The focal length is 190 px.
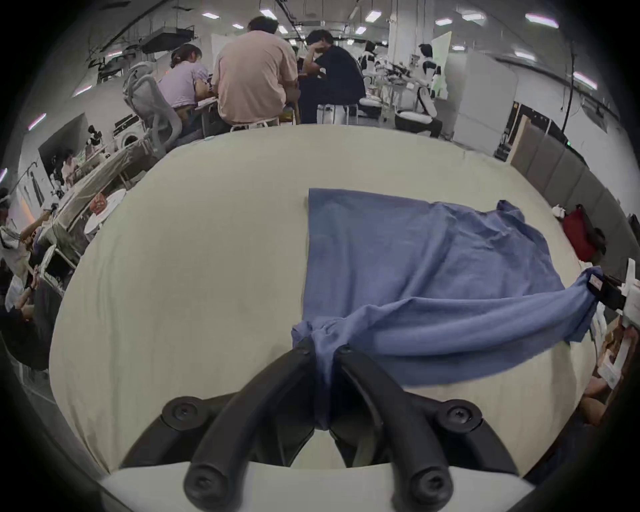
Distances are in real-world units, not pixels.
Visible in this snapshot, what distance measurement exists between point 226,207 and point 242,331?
0.252 metres

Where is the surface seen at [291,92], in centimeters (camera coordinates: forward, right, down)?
(110.9, -22.3, -129.2)

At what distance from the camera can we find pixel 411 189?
38.8 centimetres

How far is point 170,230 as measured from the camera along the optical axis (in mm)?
306

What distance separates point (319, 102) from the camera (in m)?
1.359

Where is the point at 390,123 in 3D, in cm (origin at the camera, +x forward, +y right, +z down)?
(261.7, 120.9, -231.8)

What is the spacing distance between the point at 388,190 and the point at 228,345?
39.9 centimetres

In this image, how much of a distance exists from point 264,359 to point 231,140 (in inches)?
31.89

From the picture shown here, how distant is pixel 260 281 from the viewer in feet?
0.788

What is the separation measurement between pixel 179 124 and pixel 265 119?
25.38 inches

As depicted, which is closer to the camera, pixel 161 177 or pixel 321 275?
pixel 321 275

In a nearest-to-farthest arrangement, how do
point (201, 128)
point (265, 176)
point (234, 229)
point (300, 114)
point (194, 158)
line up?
point (234, 229)
point (265, 176)
point (194, 158)
point (201, 128)
point (300, 114)

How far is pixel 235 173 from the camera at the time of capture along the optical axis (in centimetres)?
43.3

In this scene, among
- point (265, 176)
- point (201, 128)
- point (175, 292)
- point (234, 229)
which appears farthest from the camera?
point (201, 128)

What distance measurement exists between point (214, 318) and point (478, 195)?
2.238 feet

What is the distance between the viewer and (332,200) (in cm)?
33.1

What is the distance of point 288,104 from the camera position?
126.3 cm

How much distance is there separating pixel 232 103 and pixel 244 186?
0.885m

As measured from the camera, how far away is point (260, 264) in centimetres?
25.6

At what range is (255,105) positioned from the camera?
2.718 feet

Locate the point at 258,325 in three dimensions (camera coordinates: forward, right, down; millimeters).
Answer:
(203, -71, 80)

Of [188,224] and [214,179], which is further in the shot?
[214,179]

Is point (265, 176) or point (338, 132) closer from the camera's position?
point (265, 176)
